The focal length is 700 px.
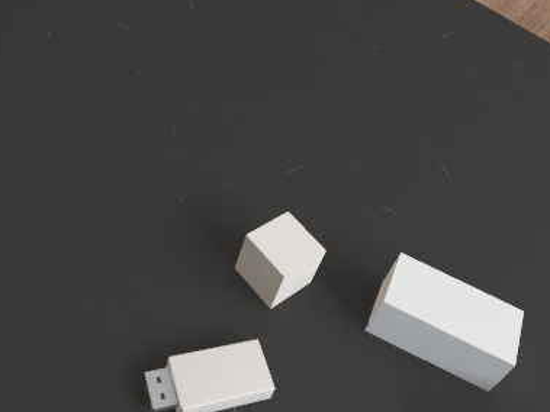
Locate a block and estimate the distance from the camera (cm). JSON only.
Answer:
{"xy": [279, 258], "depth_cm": 27.6}

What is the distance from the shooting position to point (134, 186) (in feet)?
1.025

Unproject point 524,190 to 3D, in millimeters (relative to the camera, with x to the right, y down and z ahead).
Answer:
(134, -8, 374)

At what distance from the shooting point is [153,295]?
28.0 centimetres

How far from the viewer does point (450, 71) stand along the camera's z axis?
0.430 meters

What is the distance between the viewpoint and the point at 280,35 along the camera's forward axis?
413mm

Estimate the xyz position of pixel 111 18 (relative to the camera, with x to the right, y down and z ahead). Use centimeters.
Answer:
(-9.2, -10.6, 38.5)

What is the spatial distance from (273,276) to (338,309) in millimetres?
37

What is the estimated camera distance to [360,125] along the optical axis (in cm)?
37.7

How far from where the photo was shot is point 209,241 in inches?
11.94

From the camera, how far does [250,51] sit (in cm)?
39.6

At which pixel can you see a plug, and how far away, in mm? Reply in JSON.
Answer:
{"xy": [211, 380], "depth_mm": 253}

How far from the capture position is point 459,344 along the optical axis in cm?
27.7
